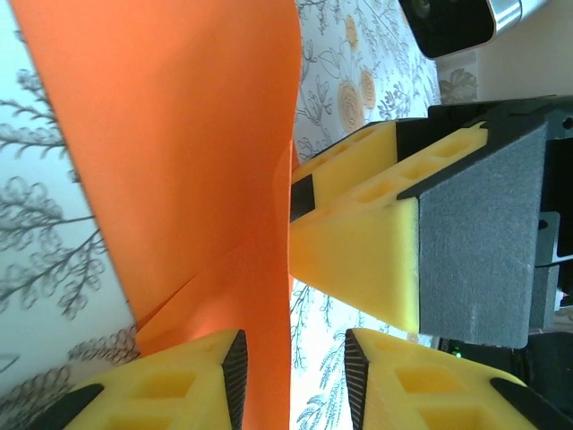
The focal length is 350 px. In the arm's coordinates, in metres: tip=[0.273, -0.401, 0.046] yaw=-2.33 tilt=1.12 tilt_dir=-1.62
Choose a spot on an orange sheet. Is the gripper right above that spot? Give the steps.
Orange sheet: pixel (172, 94)
Spot straight below the gripper: (250, 338)
Error right in the picture ~ -0.024 m
Error up in the picture ~ 0.069 m
Picture right, in the arm's axes = (cos(yaw), sin(yaw)) = (cos(-2.33), sin(-2.33)) = (-0.688, -0.725)
Picture up, in the arm's axes = (-sin(yaw), cos(yaw)) = (0.725, -0.688)
Move = error right * picture right + error up * picture up = -0.024 * (-0.688, -0.725) + 0.069 * (0.725, -0.688) = (0.067, -0.030) m
New position = tip + move = (0.273, -0.401) + (0.067, -0.030) = (0.340, -0.431) m
Length of the move = sqrt(0.067**2 + (-0.030)**2) = 0.073 m
Lined up (within 0.02 m)? 0.073 >= 0.02, so no
